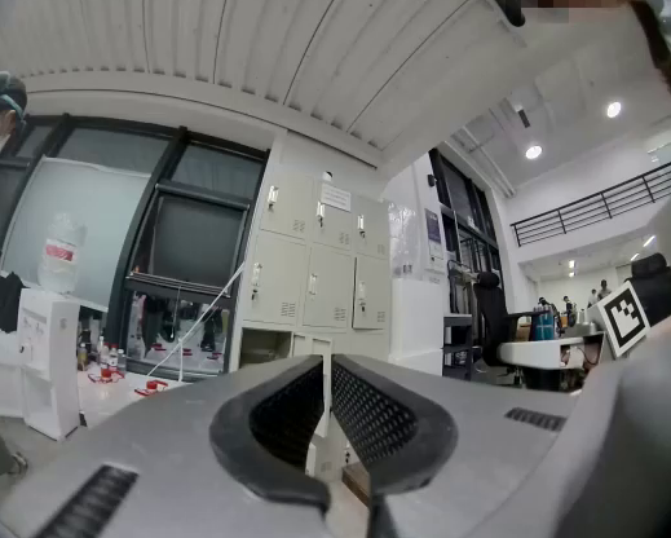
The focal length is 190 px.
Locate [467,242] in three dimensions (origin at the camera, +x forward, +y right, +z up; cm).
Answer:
(374.1, 283.3, 53.2)

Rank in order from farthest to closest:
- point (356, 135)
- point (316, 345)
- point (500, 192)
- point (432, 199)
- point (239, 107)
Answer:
point (500, 192)
point (432, 199)
point (356, 135)
point (239, 107)
point (316, 345)

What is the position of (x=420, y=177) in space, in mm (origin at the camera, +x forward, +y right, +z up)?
(2676, 1319, 1377)

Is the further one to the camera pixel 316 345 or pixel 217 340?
pixel 217 340

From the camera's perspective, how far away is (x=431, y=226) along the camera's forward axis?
2.509 m

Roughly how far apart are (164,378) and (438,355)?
6.842ft

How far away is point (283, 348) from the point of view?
3.596 feet

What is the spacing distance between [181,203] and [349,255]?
1547 millimetres

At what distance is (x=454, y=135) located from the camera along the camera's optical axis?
375.4cm

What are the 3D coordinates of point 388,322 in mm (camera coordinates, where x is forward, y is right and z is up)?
(1245, 346, -353)

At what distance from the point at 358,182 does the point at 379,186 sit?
301 millimetres

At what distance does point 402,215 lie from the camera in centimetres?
160.6

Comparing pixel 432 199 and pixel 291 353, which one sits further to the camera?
pixel 432 199

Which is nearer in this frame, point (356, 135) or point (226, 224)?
point (226, 224)

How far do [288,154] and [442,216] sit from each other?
9.696 ft

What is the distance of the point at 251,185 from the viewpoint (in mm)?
1800

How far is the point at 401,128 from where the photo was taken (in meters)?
1.793

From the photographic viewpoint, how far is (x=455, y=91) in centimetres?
108.0

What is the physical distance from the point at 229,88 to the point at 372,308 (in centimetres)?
236.9

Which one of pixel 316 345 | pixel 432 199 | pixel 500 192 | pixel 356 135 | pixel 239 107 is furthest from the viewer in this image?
pixel 500 192

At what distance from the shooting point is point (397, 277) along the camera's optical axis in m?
1.400

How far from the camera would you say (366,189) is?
6.698 ft

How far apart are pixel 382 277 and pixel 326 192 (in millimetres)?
669
